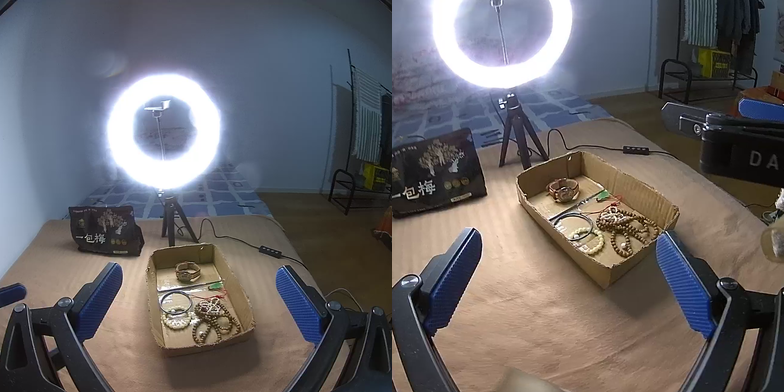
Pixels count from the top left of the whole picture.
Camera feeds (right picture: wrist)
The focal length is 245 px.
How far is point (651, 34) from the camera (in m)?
1.984
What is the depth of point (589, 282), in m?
0.329
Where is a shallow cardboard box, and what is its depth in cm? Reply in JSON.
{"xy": [645, 193], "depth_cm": 41.9}
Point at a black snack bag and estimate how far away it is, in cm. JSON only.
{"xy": [430, 174], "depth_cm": 44.8}
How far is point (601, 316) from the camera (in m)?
0.282
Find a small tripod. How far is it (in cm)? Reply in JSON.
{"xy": [522, 146], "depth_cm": 51.6}
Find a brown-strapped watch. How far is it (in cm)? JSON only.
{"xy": [563, 190], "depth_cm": 45.9}
